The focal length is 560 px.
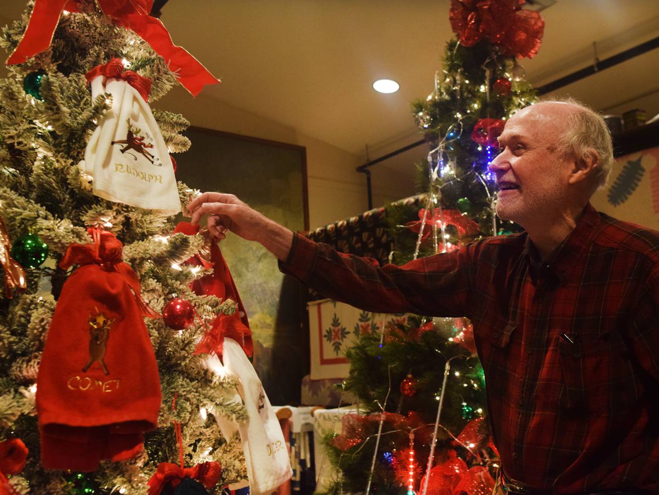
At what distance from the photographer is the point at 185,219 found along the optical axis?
4.34 m

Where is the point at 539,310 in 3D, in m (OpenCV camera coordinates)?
(0.48, 0.14, 1.29)

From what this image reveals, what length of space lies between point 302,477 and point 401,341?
1.87 metres

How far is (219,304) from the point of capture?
4.45 ft

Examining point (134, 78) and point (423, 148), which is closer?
point (134, 78)

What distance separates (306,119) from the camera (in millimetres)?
5024

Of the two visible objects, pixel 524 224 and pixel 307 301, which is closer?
pixel 524 224

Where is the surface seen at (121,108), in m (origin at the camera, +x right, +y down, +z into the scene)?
(-0.48, -0.32, 1.28)

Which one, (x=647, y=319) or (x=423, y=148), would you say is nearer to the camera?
(x=647, y=319)

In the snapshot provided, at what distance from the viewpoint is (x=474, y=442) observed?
6.70ft

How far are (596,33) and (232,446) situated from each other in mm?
3548

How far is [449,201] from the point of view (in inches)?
97.2

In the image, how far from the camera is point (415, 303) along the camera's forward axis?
4.90 feet

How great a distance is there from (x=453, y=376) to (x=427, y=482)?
0.43 metres

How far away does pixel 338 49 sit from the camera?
3972 millimetres

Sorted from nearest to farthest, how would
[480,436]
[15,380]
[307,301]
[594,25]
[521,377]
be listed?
[15,380] < [521,377] < [480,436] < [594,25] < [307,301]

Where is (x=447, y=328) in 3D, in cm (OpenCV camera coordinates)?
(46, 32, 221)

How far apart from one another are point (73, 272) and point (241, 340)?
0.53 metres

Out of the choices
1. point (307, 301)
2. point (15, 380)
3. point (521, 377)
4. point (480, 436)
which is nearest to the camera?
point (15, 380)

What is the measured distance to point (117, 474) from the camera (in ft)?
3.80

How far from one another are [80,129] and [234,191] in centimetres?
343

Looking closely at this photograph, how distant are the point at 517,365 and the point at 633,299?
29 centimetres

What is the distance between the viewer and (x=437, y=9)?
3.51m
